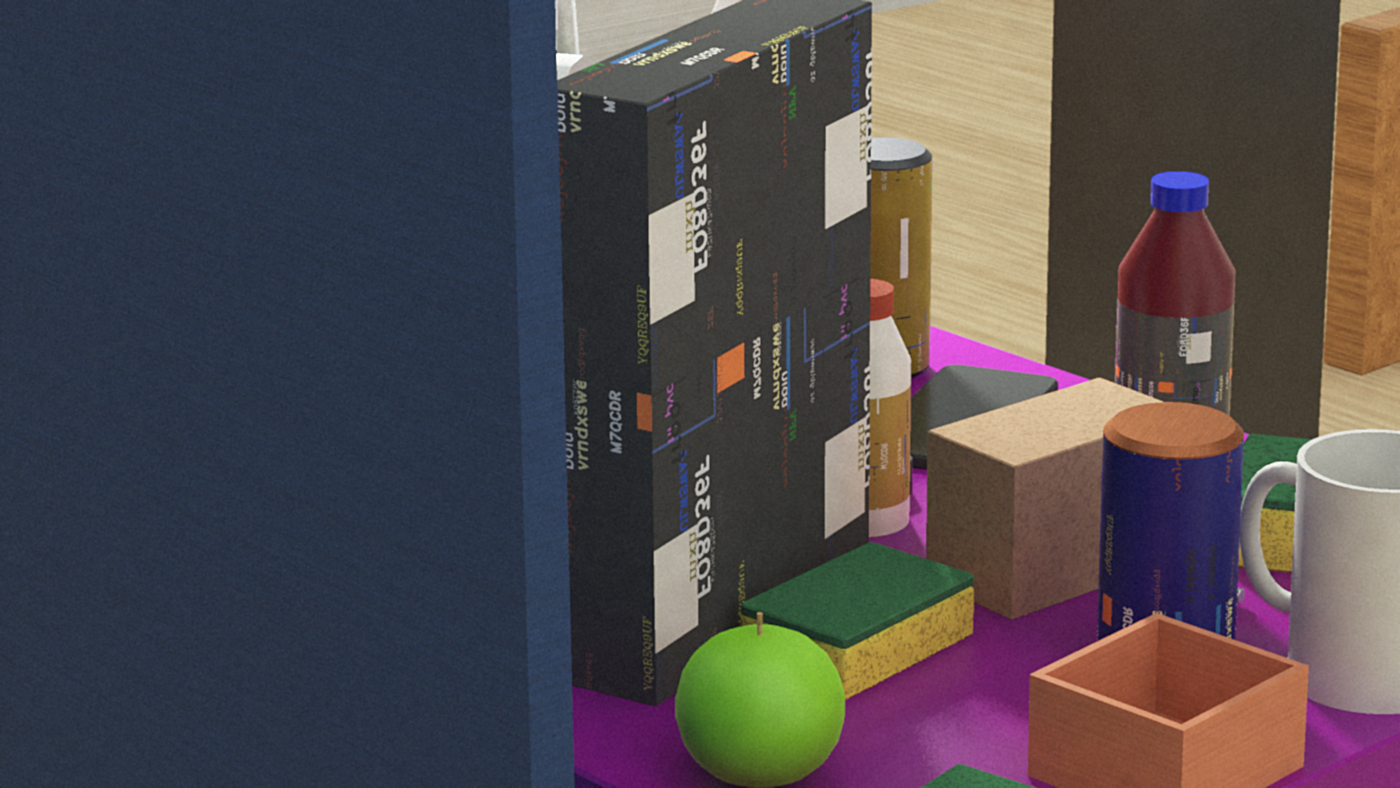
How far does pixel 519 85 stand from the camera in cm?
126.7

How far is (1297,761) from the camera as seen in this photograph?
1707mm

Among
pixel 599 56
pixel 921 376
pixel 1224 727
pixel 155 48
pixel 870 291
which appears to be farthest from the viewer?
pixel 599 56

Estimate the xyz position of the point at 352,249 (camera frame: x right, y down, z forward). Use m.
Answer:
(-0.125, -0.052, 1.359)

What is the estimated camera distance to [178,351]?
146.5 centimetres

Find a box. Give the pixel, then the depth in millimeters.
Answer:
(713,326), 1760 millimeters

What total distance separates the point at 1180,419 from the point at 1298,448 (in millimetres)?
206

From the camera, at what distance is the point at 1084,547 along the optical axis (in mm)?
1886

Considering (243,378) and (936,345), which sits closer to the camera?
(243,378)

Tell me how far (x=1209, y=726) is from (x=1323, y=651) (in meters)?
0.14

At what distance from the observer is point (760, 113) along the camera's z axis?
5.783ft

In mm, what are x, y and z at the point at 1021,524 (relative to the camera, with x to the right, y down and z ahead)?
(158, 64, 1852)

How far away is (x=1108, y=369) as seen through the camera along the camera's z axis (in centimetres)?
339.1

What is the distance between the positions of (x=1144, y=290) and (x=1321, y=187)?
1423mm

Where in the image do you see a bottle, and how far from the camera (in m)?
[1177, 301], 1.988 m

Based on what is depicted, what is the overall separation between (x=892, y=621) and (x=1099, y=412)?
0.609 ft

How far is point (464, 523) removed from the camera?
134.8 centimetres

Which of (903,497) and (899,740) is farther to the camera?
(903,497)

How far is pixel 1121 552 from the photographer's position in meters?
1.78
